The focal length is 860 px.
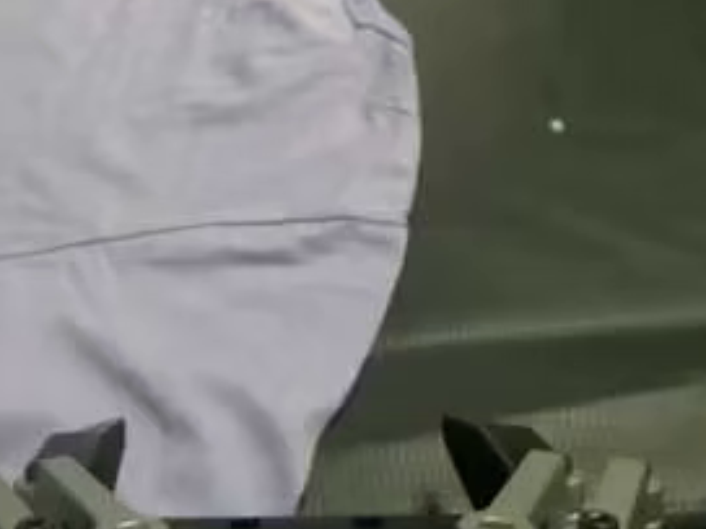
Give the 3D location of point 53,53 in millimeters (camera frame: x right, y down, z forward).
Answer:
(-156, -110, 427)

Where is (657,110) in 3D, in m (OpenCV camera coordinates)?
(0.128, -0.066, 0.379)

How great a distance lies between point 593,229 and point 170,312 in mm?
159

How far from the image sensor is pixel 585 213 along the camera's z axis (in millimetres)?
336

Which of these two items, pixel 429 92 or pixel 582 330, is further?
pixel 429 92

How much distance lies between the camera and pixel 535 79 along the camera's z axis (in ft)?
1.314

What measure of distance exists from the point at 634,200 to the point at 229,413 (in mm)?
176

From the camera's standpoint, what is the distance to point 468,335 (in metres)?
0.295

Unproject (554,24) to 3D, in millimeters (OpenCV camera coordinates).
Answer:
(98, -119, 432)

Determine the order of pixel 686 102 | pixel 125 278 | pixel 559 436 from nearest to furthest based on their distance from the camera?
pixel 559 436
pixel 125 278
pixel 686 102

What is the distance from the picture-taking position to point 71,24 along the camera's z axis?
17.63 inches

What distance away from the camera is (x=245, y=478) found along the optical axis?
255 mm

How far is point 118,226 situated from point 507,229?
0.150 meters

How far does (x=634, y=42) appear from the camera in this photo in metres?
0.418

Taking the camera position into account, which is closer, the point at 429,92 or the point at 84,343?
the point at 84,343

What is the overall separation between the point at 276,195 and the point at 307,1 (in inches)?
6.12

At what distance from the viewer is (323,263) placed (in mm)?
316

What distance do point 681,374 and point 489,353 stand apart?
0.192 ft

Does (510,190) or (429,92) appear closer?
(510,190)

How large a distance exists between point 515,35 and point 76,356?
0.870 feet

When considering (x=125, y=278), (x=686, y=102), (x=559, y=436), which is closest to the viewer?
(x=559, y=436)

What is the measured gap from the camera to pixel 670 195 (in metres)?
0.342

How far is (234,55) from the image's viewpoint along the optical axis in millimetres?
418
